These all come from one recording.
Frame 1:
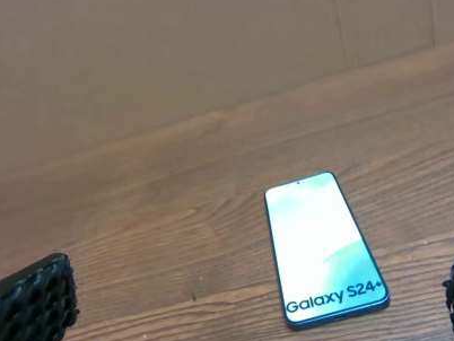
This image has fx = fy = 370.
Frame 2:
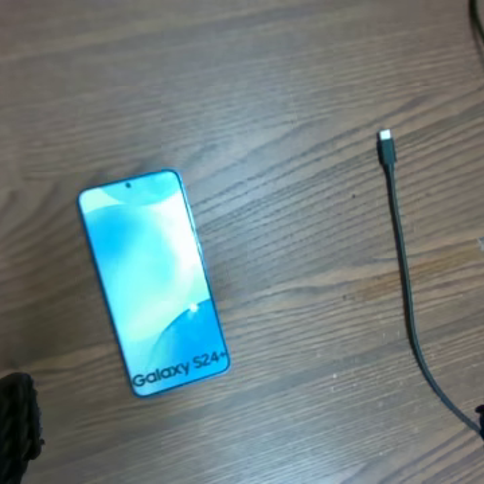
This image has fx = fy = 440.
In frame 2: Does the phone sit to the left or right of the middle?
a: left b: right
a

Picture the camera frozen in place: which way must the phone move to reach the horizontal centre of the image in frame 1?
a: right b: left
b

